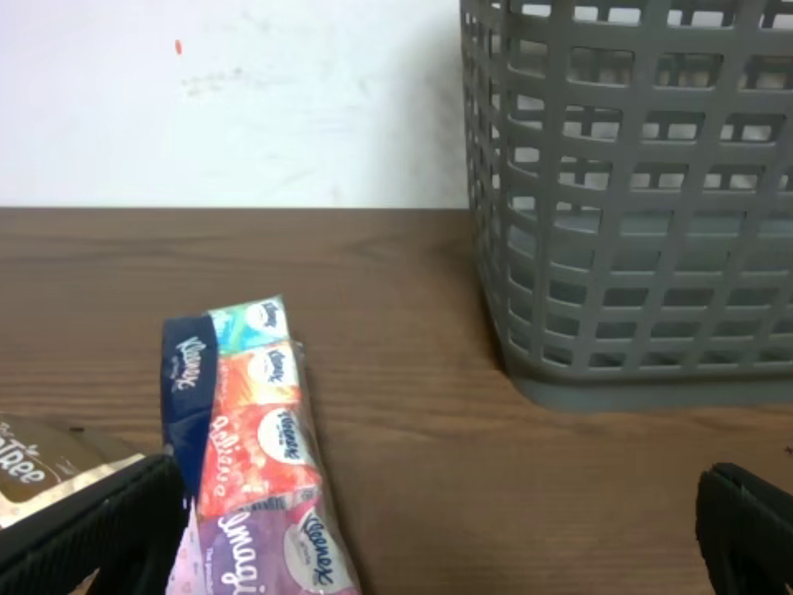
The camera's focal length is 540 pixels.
<question>Assuming x increases rightward, does the tissue pack at pixel (x=250, y=455) have a larger x-coordinate than the image's centre pixel?</question>
<answer>no</answer>
<question>Hit the tissue pack at pixel (x=250, y=455) from its left side, as seen in the image: would it move toward the picture's middle?</question>
<answer>yes</answer>
